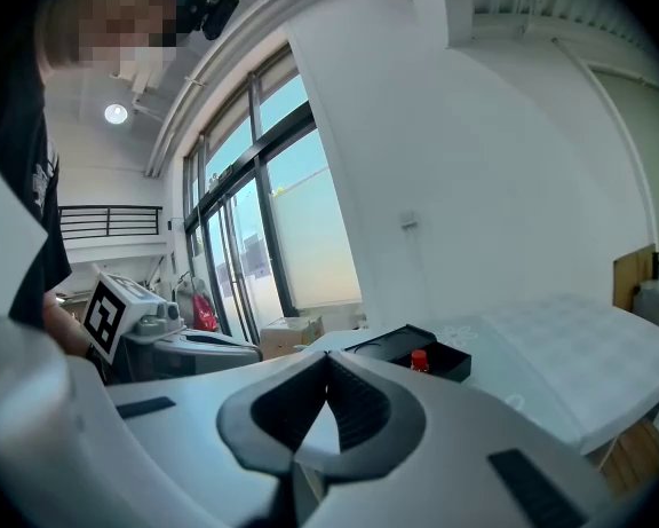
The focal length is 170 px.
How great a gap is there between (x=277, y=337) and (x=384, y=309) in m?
0.82

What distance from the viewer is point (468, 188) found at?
707 mm

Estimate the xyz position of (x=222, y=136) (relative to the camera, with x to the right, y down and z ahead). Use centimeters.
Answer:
(-185.3, -221.0, 234.8)

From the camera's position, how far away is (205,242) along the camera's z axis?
2.45 m

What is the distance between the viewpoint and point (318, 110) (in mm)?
1060

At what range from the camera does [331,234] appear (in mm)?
1473

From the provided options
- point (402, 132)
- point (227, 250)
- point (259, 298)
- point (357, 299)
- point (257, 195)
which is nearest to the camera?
point (402, 132)

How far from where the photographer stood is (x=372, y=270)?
1000 mm

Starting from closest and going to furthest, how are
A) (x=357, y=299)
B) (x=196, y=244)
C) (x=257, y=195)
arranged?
(x=357, y=299) → (x=257, y=195) → (x=196, y=244)

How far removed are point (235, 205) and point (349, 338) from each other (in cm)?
223.0

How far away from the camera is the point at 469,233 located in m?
0.73

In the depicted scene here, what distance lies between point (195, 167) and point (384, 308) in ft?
13.88

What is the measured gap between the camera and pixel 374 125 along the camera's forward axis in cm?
90.5

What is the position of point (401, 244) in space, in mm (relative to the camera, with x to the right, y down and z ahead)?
(395, -109, 912)

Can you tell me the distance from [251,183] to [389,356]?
7.386 feet

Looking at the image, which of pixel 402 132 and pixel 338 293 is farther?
pixel 338 293

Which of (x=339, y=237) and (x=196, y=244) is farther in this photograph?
(x=196, y=244)

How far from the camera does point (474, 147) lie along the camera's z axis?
654 mm

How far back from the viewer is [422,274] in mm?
865

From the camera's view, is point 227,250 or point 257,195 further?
point 227,250

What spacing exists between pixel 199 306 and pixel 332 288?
1.97 meters

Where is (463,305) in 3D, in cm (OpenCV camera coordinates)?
(71.0, 21.4, 76.1)

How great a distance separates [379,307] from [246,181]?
2.10m
